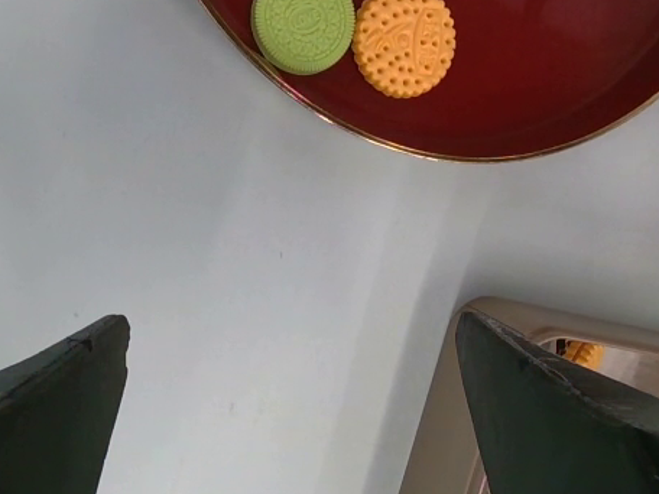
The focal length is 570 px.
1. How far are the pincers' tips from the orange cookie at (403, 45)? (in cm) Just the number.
15.6
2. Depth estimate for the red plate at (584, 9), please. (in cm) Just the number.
27.2
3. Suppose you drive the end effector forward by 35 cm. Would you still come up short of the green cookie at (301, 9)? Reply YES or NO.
NO
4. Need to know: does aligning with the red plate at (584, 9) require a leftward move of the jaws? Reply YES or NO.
NO
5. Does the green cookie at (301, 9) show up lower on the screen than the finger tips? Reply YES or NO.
NO
